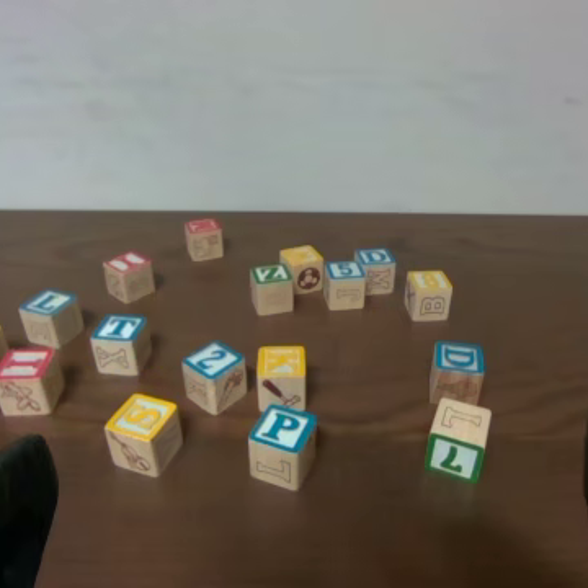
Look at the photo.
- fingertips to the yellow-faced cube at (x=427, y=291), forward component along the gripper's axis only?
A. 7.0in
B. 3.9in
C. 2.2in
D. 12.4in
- D
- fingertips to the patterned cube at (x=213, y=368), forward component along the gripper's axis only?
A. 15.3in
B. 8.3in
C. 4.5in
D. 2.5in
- B
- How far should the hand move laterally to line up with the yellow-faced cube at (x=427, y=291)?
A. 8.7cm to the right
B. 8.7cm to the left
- A
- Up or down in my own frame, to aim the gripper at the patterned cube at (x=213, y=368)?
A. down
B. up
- A
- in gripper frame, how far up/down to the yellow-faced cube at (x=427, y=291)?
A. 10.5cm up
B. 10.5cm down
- B
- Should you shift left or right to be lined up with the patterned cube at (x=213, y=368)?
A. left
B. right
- A
